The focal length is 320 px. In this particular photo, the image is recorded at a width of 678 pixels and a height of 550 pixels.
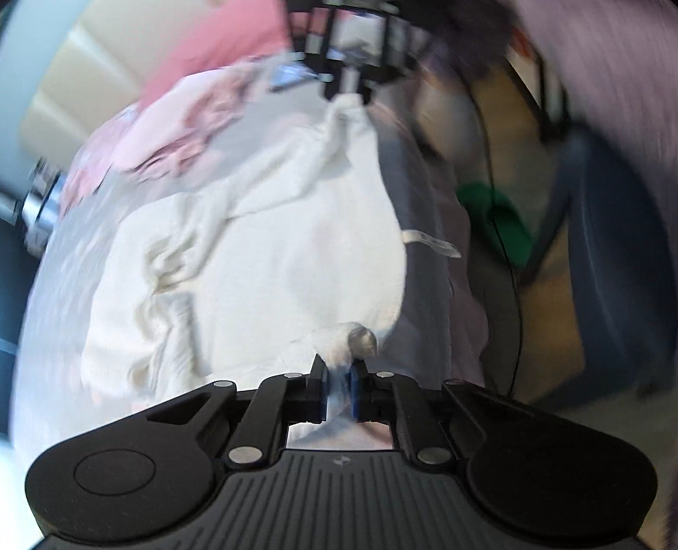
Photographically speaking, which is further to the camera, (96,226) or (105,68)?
(105,68)

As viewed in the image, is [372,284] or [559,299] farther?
[559,299]

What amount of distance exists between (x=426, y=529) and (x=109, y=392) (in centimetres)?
40.7

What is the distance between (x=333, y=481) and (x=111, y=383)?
1.250 ft

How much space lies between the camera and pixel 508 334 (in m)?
0.561

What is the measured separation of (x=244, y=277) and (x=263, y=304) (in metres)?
0.035

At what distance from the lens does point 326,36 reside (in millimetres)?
172

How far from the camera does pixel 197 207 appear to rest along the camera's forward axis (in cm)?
32.6

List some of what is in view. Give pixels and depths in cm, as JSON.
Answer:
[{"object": "lilac sheet", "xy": [430, 299], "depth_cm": 20.0}, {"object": "cream-white garment", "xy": [275, 256], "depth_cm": 24.7}, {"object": "pink cloth", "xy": [219, 45], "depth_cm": 55.4}]

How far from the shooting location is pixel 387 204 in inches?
8.19

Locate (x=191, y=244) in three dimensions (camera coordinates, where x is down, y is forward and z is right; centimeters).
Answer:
(-3.3, 31.9, -15.6)

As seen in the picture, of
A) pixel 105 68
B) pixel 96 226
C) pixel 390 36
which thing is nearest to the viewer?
pixel 390 36

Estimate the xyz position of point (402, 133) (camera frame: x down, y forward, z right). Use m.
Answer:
(-0.127, 0.268, 0.057)

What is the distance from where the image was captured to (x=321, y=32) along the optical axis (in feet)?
0.580

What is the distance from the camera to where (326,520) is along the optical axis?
40 millimetres

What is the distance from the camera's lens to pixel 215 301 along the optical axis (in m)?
0.260

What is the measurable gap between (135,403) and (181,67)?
0.742 meters

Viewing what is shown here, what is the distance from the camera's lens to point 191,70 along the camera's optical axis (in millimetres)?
606
